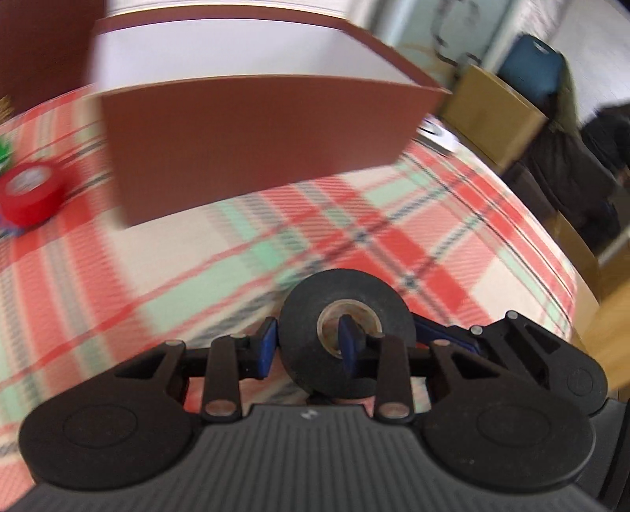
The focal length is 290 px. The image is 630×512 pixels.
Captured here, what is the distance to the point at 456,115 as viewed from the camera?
0.965 m

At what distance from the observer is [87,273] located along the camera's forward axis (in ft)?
0.493

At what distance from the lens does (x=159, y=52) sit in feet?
0.729

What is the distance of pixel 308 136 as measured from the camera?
0.665 feet

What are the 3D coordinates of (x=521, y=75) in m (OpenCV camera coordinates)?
(1.008, -0.845, 0.901)

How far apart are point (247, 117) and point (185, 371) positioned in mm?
139

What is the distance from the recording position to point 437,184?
29.8 centimetres

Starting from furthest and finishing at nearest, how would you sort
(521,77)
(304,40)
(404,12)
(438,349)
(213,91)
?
(521,77) → (404,12) → (304,40) → (213,91) → (438,349)

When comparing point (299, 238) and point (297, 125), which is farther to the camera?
point (299, 238)

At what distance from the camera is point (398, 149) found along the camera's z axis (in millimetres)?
268

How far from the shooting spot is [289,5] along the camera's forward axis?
1.298ft

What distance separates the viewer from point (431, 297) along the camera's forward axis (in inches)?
7.90

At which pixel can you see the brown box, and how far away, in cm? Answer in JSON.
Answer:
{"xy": [256, 137], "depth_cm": 17.6}

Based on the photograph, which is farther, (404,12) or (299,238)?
(404,12)

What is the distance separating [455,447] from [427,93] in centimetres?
24.4

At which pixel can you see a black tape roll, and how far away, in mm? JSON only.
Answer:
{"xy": [302, 315], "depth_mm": 148}

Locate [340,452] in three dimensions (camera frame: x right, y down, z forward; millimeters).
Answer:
(7, 38, 48)

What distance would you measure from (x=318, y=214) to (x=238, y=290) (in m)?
0.092

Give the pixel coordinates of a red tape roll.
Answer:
[29, 193]

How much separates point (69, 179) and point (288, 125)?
190 millimetres
